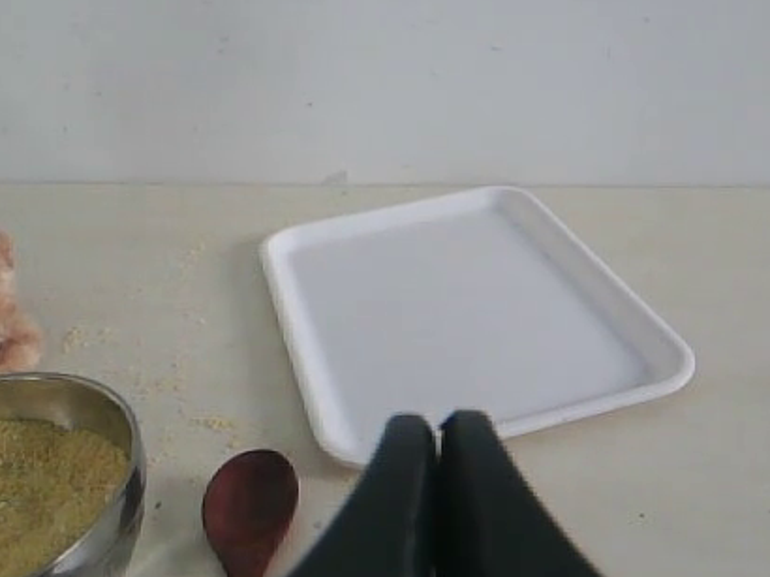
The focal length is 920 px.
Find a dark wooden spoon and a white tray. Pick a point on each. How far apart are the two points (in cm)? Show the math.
Dark wooden spoon: at (248, 506), depth ≈ 40.1 cm
White tray: at (436, 307), depth ≈ 55.1 cm
Offset across the image ≈ 10.9 cm
Depth offset = 55.1 − 40.1 = 15.0 cm
Total distance = √(offset across the image² + depth offset²) = √(10.9² + 15.0²) = 18.5 cm
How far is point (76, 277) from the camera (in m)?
0.615
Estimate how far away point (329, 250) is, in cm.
62.5
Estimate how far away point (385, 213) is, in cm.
65.1
